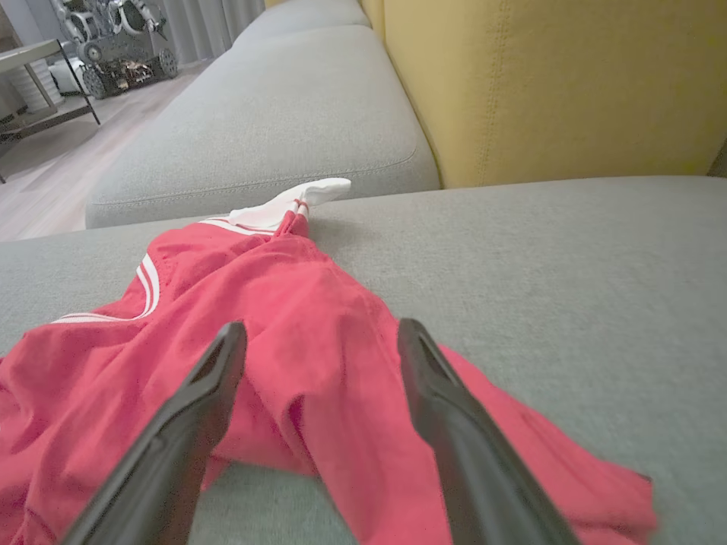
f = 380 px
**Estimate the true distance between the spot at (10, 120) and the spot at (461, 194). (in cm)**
323.5

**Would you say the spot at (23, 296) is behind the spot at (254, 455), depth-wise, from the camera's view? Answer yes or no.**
yes

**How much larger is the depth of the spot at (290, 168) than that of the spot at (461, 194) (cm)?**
14.8

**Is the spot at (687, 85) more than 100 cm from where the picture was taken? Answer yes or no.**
no

